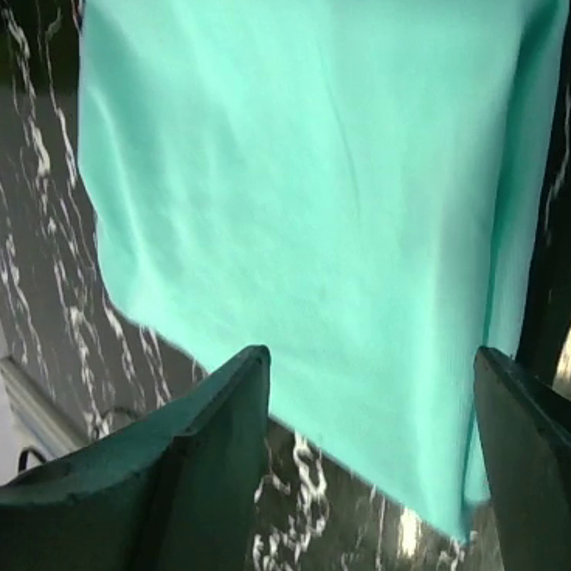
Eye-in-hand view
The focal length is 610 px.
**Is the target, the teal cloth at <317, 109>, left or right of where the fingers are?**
Left.

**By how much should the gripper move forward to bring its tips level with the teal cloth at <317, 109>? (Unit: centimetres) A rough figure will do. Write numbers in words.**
Nine centimetres.

